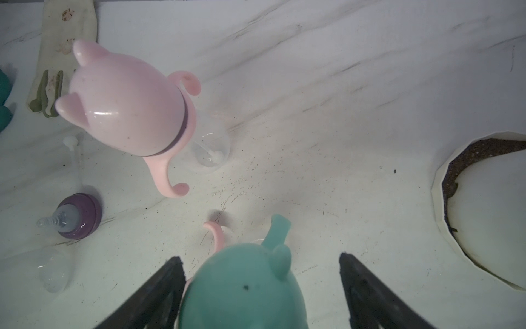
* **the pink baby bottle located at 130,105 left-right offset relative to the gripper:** 3.3 in left
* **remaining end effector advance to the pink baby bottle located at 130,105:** 2.3 in
